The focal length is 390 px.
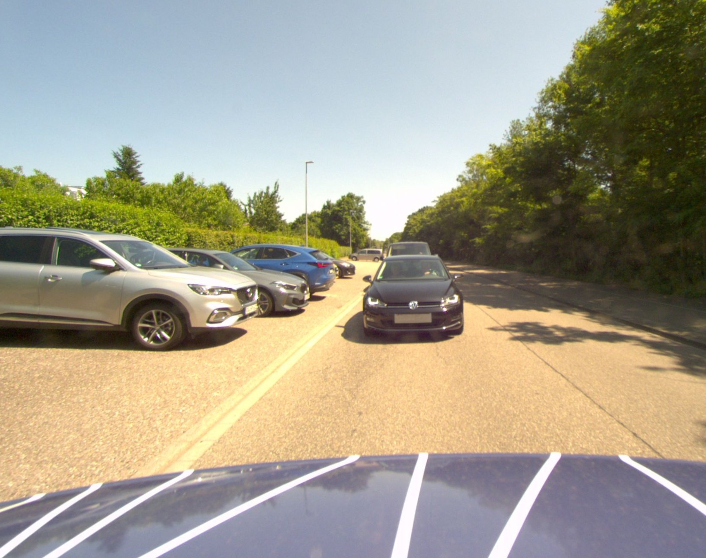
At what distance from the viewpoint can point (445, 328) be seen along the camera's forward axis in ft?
20.1

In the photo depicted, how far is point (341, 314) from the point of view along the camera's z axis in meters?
10.4

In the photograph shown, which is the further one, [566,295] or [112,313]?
[566,295]

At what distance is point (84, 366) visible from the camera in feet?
19.7

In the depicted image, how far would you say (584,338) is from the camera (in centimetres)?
681

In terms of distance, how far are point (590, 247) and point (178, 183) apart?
2151 centimetres

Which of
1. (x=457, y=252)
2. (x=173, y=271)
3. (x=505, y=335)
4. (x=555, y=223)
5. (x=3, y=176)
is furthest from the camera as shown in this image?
(x=457, y=252)

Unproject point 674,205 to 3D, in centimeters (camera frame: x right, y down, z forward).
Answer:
(1112, -252, 1158)

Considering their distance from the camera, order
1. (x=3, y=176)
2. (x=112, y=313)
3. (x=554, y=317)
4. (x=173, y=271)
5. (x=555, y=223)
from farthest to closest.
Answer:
(x=3, y=176) → (x=555, y=223) → (x=554, y=317) → (x=173, y=271) → (x=112, y=313)

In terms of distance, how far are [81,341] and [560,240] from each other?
86.6 feet

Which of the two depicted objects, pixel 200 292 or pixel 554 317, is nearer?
pixel 200 292

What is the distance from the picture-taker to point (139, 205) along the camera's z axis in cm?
1823

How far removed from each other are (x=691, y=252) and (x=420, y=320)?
13211 mm

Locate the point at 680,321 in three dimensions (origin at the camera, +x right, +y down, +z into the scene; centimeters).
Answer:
(769, 102, 798)

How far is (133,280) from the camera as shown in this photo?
6.31 m

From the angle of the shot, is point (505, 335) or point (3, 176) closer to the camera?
point (505, 335)

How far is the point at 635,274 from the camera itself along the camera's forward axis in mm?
15787

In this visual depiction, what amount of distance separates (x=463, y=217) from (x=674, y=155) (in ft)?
124

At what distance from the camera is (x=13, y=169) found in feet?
126

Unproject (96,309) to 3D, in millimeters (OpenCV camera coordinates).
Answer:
(-3358, 395, 6094)

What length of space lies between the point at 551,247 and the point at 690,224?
1600 cm

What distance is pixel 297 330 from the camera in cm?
832

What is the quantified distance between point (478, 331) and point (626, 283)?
40.4 ft
